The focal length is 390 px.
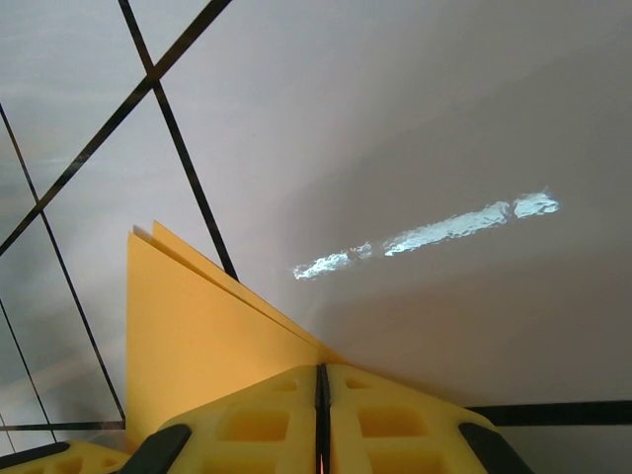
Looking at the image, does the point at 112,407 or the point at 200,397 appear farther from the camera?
the point at 112,407

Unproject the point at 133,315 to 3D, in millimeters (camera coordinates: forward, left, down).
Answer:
(139, 65, 27)

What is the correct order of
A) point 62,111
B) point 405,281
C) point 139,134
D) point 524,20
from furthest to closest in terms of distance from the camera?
point 62,111 > point 139,134 > point 405,281 > point 524,20

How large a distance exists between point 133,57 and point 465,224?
0.324 feet

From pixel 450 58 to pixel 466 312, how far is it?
0.044m

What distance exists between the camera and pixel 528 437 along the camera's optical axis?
6.9cm

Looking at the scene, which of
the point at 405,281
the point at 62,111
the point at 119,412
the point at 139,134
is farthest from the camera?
the point at 119,412

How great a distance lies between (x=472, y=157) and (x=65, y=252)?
0.532 feet

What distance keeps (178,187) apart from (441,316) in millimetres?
77

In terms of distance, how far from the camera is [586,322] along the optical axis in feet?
0.198

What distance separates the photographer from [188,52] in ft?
0.313

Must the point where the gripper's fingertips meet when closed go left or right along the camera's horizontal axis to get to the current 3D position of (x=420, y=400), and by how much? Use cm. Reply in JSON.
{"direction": "right", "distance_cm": 1.7}

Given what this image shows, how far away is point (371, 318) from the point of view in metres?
0.082

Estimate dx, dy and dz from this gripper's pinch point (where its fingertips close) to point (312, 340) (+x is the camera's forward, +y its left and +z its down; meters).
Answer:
(0.000, 0.003, -0.011)

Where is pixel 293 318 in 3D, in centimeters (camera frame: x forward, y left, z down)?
(9.5, 0.5, 1.9)

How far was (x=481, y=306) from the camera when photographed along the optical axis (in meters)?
0.069

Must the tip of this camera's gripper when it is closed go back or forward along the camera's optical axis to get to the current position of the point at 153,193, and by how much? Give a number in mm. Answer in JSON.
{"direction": "forward", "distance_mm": 23}

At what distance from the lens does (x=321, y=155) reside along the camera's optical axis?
0.080 metres

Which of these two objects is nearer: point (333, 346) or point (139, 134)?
point (333, 346)

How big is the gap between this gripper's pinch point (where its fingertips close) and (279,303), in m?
0.022

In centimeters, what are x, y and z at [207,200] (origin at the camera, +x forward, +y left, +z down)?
(10.3, 2.9, -1.1)

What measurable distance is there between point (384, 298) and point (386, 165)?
0.088ft

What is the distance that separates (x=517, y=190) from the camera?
0.062m

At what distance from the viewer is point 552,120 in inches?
2.24

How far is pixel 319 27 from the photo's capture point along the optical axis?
0.074 metres

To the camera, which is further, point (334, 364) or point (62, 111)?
point (62, 111)

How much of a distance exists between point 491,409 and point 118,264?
124mm
